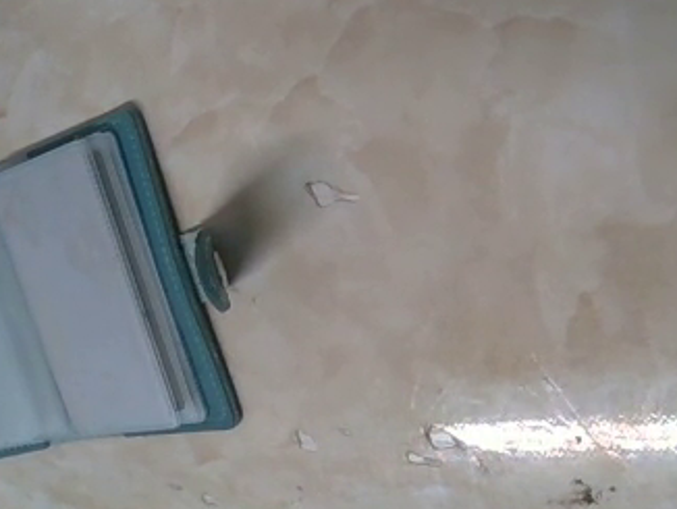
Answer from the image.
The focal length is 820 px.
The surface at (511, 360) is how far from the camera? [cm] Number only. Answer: 20.0
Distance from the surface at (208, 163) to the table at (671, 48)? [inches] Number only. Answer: 5.3
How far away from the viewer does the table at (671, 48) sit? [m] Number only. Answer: 0.160
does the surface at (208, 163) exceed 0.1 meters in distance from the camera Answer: yep
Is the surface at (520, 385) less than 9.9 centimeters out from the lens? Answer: nope
